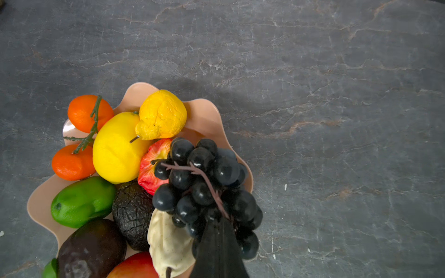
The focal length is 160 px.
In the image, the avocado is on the left.
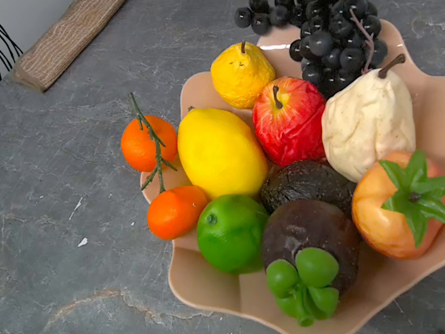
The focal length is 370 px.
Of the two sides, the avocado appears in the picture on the right.
